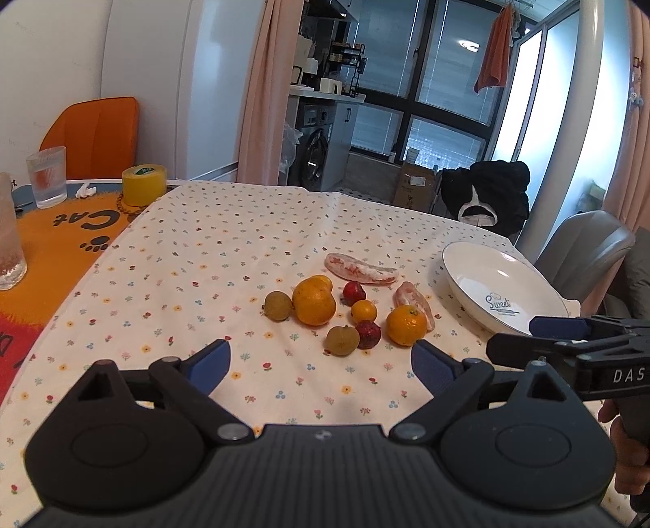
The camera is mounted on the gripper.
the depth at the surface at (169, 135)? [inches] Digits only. 32.8
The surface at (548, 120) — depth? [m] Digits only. 1.162
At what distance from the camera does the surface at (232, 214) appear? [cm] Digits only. 43.9
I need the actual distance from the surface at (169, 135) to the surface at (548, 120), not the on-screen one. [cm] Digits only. 182.2
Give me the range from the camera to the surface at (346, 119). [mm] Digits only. 2293
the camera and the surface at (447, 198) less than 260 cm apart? yes
